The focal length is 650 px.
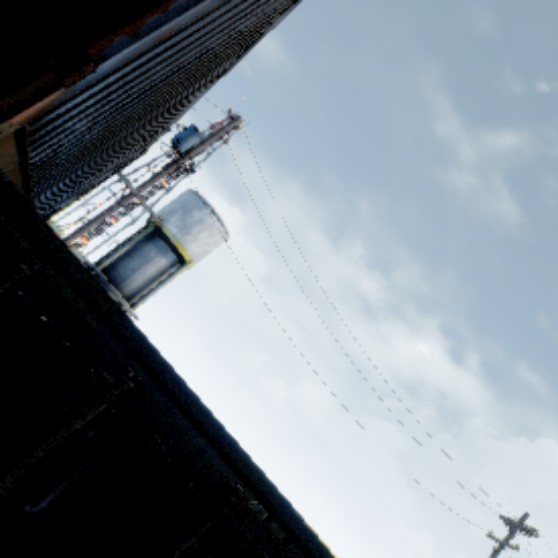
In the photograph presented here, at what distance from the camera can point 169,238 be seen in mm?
40961

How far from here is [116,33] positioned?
254cm

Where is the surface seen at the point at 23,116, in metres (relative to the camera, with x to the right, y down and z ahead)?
(-0.93, -0.61, 2.53)

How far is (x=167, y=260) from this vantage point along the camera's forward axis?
41.5m

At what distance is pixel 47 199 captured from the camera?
28.9 ft

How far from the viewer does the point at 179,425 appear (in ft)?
8.38

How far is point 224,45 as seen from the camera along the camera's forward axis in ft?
17.2

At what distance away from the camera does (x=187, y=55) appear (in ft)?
14.3

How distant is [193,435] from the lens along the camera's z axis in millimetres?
2574

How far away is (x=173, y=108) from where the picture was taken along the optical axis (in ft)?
26.6
